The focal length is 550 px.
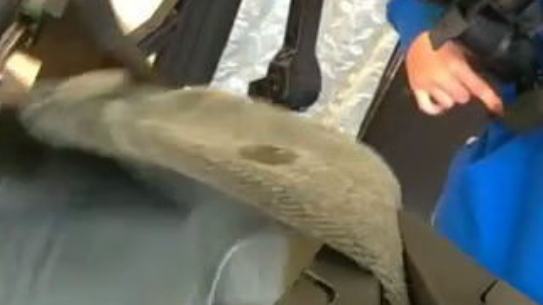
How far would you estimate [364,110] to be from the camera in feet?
8.612

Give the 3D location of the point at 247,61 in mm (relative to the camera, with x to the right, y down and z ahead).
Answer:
(-114, -473, 2895)

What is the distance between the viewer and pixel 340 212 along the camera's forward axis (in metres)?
0.089

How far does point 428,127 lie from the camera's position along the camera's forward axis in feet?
8.041

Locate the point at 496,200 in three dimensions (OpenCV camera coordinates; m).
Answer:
(0.308, 0.066, 0.719)

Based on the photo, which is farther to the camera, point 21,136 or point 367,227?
point 21,136

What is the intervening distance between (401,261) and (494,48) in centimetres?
57.5

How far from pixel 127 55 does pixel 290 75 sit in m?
0.614

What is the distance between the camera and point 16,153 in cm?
17.4

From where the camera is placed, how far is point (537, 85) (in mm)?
615

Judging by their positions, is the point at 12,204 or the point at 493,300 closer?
the point at 493,300

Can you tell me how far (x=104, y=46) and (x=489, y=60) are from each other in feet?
1.654

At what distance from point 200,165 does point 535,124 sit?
2.000ft

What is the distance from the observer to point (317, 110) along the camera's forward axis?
277.5cm

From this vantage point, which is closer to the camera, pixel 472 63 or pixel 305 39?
pixel 472 63

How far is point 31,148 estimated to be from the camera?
0.173 m

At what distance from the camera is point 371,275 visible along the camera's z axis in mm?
76

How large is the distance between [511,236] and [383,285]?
0.713 m

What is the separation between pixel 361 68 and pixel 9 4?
245.5 cm

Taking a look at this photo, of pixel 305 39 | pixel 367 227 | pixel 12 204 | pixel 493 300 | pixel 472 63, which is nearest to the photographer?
pixel 493 300

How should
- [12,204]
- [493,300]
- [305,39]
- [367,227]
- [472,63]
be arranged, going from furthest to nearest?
1. [305,39]
2. [472,63]
3. [12,204]
4. [367,227]
5. [493,300]

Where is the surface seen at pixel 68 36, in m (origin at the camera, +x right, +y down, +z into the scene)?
(-0.074, -0.043, 0.213)

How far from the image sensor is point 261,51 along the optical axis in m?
2.839
